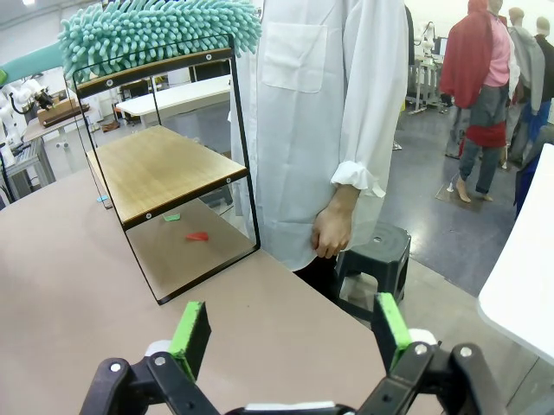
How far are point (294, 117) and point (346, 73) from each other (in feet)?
0.419

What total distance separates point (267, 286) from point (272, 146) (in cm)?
27.1

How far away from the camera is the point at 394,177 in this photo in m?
2.471

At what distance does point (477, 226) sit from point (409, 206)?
1.701 feet

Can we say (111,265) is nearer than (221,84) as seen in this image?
Yes

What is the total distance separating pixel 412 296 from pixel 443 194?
3.729ft

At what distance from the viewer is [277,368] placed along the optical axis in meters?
0.365

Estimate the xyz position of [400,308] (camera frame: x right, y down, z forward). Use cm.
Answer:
(59.4, 45.4, 138.0)

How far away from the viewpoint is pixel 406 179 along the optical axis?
2.415m

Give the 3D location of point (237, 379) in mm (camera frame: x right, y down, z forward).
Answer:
(-50, 209, 356)

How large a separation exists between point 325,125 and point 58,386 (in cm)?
63.5

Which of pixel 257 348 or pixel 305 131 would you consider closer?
pixel 257 348

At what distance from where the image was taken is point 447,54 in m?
1.679

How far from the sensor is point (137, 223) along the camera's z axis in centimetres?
38.7

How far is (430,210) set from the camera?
204.0 centimetres

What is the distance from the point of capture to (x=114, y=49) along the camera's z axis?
30.0cm

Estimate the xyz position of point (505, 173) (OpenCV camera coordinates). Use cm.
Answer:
(220.3, -39.6, 243.4)

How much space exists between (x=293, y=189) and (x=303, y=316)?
274 mm

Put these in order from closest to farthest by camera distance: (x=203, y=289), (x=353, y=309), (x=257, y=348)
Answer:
(x=257, y=348) < (x=203, y=289) < (x=353, y=309)

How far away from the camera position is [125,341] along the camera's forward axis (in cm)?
40.4

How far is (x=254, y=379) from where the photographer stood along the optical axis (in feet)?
1.166

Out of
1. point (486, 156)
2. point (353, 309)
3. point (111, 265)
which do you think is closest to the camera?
point (111, 265)

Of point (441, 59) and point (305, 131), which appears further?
point (441, 59)
